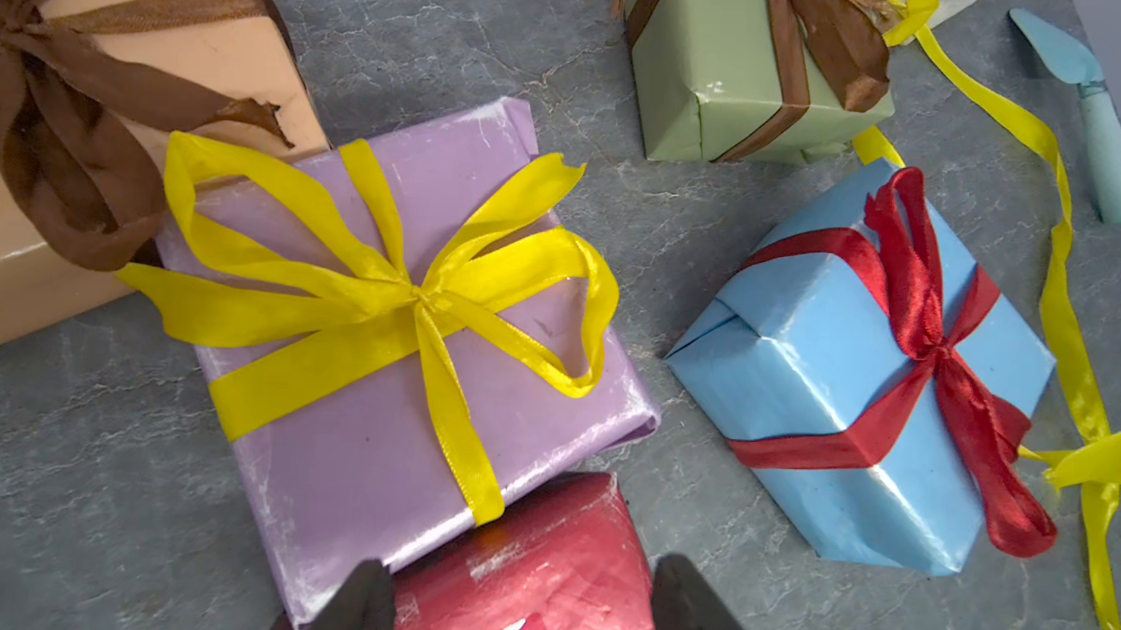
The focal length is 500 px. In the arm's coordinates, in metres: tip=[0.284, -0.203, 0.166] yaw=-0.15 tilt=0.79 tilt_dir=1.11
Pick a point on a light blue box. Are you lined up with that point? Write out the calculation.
Light blue box: pixel (787, 355)
Spot straight below the gripper: (447, 534)
Offset right in the picture ≈ 0.141 m
Offset up in the picture ≈ 0.061 m
Picture right, in the arm's axes = (cos(yaw), sin(yaw)) = (cos(-0.15), sin(-0.15)) = (0.989, -0.149)
Picture up, in the arm's axes = (-sin(yaw), cos(yaw)) = (0.149, 0.989)
Move = offset right * picture right + offset up * picture up = 0.141 * (0.989, -0.149) + 0.061 * (0.149, 0.989) = (0.149, 0.039) m
Goal = tip + move = (0.284, -0.203) + (0.149, 0.039) = (0.433, -0.164) m
Length of the move = sqrt(0.149^2 + 0.039^2) = 0.154 m
Lined up (within 0.02 m)? 0.154 >= 0.02, so no
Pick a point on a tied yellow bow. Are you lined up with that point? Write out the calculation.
Tied yellow bow: pixel (364, 318)
Spot straight below the gripper: (447, 534)
Offset right in the picture ≈ -0.030 m
Offset up in the picture ≈ 0.063 m
Picture right, in the arm's axes = (cos(yaw), sin(yaw)) = (cos(-0.15), sin(-0.15)) = (0.989, -0.149)
Picture up, in the arm's axes = (-sin(yaw), cos(yaw)) = (0.149, 0.989)
Move = offset right * picture right + offset up * picture up = -0.030 * (0.989, -0.149) + 0.063 * (0.149, 0.989) = (-0.020, 0.067) m
Goal = tip + move = (0.284, -0.203) + (-0.020, 0.067) = (0.264, -0.136) m
Length of the move = sqrt((-0.020)^2 + 0.067^2) = 0.070 m
Lined up (within 0.02 m)? 0.070 >= 0.02, so no
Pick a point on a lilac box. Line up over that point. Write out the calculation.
Lilac box: pixel (349, 483)
Spot straight below the gripper: (447, 534)
Offset right in the picture ≈ -0.031 m
Offset up in the picture ≈ 0.016 m
Picture right, in the arm's axes = (cos(yaw), sin(yaw)) = (cos(-0.15), sin(-0.15)) = (0.989, -0.149)
Picture up, in the arm's axes = (-sin(yaw), cos(yaw)) = (0.149, 0.989)
Move = offset right * picture right + offset up * picture up = -0.031 * (0.989, -0.149) + 0.016 * (0.149, 0.989) = (-0.028, 0.020) m
Goal = tip + move = (0.284, -0.203) + (-0.028, 0.020) = (0.256, -0.183) m
Length of the move = sqrt((-0.028)^2 + 0.020^2) = 0.034 m
Already lined up (within 0.02 m)? 0.034 >= 0.02, so no
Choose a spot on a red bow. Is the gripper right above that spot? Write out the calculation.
Red bow: pixel (897, 271)
Spot straight below the gripper: (447, 534)
Offset right in the picture ≈ 0.198 m
Offset up in the picture ≈ 0.097 m
Picture right, in the arm's axes = (cos(yaw), sin(yaw)) = (cos(-0.15), sin(-0.15)) = (0.989, -0.149)
Picture up, in the arm's axes = (-sin(yaw), cos(yaw)) = (0.149, 0.989)
Move = offset right * picture right + offset up * picture up = 0.198 * (0.989, -0.149) + 0.097 * (0.149, 0.989) = (0.210, 0.066) m
Goal = tip + move = (0.284, -0.203) + (0.210, 0.066) = (0.494, -0.137) m
Length of the move = sqrt(0.210^2 + 0.066^2) = 0.220 m
Lined up (within 0.02 m)? 0.220 >= 0.02, so no
